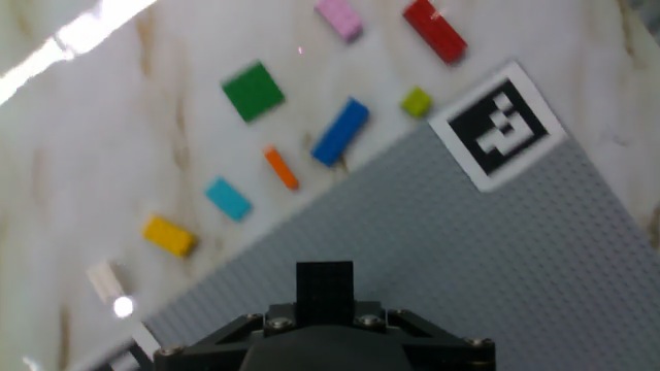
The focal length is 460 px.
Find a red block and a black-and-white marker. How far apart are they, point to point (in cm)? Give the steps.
Red block: at (425, 19), depth ≈ 30.9 cm
Black-and-white marker: at (498, 129), depth ≈ 31.8 cm
Difference in the image plane ≈ 8.9 cm
Depth difference = 31.8 - 30.9 = 0.9 cm
Total distance = √(difference in the image plane² + depth difference²) = √(8.9² + 0.9²) = 8.9 cm
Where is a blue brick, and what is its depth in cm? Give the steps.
Position in the image: (344, 128)
Edges: (320, 161), (361, 104)
Apparent size = √((361 - 320)² + (161 - 104)²) = 70 px
Physical size ≈ 4.7 cm
Depth = focal length × physical size / apparent size = 460 × 4.7 / 70 = 30.9 cm
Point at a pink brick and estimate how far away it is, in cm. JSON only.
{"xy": [347, 20], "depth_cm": 30.7}
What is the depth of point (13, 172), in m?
0.318
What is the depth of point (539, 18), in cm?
31.8
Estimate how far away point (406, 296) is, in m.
0.325
